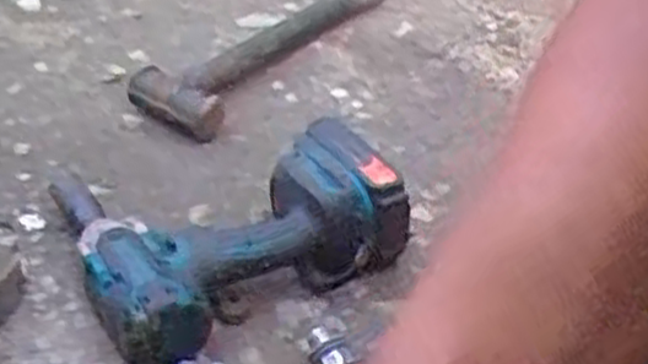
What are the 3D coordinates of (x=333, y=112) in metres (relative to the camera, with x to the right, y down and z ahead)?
(0.009, -0.065, 0.901)

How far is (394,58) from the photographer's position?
1016 mm

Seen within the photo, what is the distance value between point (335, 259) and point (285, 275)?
0.130 ft

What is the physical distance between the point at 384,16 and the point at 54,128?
38.4 centimetres

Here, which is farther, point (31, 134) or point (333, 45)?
point (333, 45)

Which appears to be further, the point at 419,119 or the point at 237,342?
the point at 419,119

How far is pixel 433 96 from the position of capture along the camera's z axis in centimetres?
95.4

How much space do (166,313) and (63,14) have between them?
1.543 ft

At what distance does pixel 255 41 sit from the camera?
966 millimetres

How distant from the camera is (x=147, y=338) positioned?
2.134 ft

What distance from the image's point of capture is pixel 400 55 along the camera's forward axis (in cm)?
101.9

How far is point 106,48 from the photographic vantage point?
0.972m

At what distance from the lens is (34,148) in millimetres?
842

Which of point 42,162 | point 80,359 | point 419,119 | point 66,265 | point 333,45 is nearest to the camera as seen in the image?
point 80,359

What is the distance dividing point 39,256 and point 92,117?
21.3 cm

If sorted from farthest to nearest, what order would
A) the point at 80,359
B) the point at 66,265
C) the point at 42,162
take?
the point at 42,162, the point at 66,265, the point at 80,359

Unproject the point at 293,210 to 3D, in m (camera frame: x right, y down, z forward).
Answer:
(-0.022, 0.021, 0.713)

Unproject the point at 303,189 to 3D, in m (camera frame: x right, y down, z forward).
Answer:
(-0.015, 0.005, 0.720)

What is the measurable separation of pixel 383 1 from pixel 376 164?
41.6cm

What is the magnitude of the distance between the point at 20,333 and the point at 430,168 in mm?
377

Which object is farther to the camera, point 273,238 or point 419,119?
point 419,119

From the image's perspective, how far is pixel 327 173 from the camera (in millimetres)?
723

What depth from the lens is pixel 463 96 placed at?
0.979 m
